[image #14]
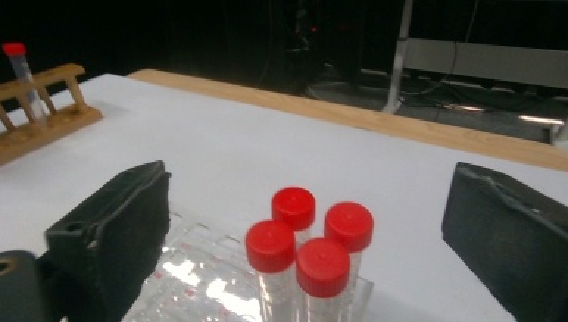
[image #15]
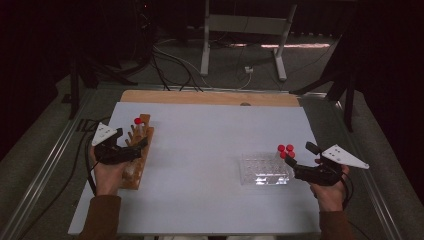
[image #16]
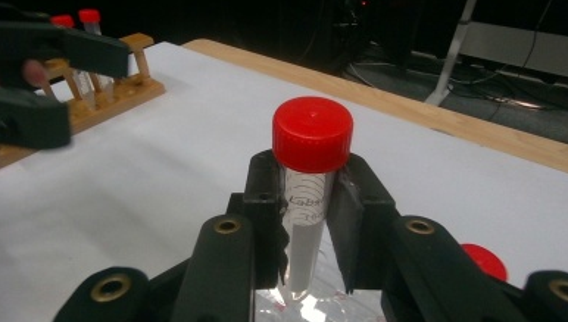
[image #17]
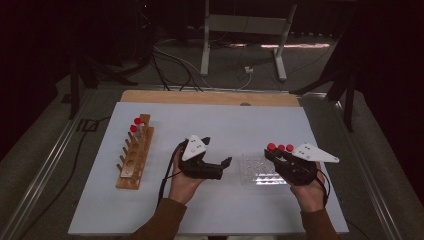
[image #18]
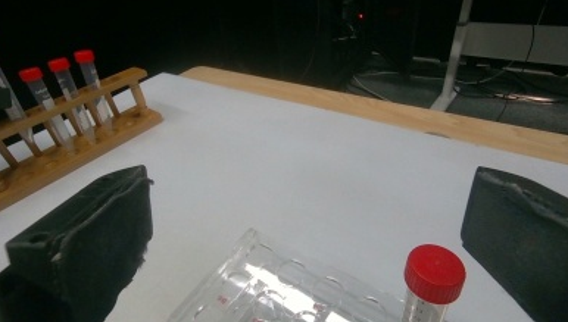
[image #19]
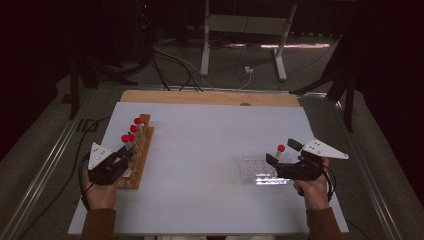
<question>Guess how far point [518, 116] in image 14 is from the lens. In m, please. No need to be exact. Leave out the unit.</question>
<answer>1.65</answer>
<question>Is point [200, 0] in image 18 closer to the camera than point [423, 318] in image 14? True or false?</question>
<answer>false</answer>
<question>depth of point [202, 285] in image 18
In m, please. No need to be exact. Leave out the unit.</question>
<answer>0.18</answer>
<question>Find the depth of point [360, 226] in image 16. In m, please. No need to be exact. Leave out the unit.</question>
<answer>0.07</answer>
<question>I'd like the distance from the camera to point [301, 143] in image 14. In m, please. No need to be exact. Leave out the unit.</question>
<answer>0.42</answer>
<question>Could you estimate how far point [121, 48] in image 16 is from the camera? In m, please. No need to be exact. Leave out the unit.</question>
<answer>0.20</answer>
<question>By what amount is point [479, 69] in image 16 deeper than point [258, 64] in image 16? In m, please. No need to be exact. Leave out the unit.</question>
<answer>1.30</answer>
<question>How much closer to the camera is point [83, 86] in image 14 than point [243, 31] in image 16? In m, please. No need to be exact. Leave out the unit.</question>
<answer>1.10</answer>
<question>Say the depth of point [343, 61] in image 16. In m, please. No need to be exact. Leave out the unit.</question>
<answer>1.90</answer>
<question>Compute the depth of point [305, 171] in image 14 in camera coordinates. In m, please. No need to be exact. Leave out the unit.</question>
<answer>0.37</answer>
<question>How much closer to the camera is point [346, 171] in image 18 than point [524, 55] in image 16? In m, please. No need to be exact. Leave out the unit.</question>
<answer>1.08</answer>
